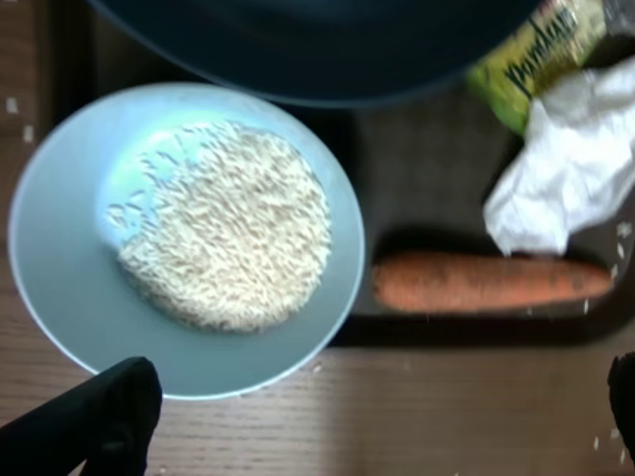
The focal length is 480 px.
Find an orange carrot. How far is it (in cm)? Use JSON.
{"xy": [430, 283], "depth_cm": 21.6}
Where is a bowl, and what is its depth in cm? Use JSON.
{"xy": [103, 323], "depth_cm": 18.9}
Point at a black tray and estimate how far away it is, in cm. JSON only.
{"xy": [423, 151], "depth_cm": 22.9}
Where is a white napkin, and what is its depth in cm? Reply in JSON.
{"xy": [607, 121], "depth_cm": 21.9}
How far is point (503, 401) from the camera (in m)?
0.279
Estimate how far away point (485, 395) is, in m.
0.275
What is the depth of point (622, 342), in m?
0.288
